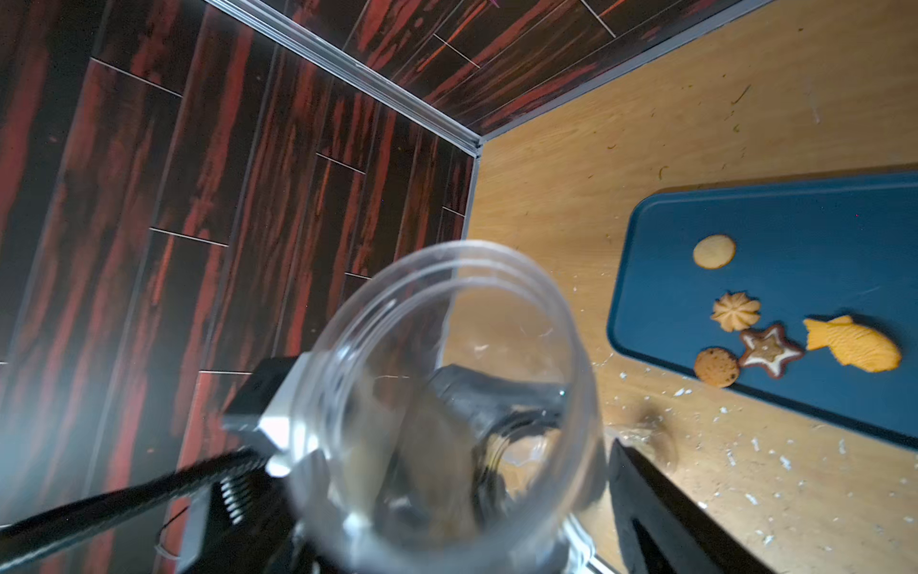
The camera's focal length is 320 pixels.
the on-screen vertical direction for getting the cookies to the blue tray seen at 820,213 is up
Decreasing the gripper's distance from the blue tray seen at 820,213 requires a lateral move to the right.
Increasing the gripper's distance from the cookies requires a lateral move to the left.
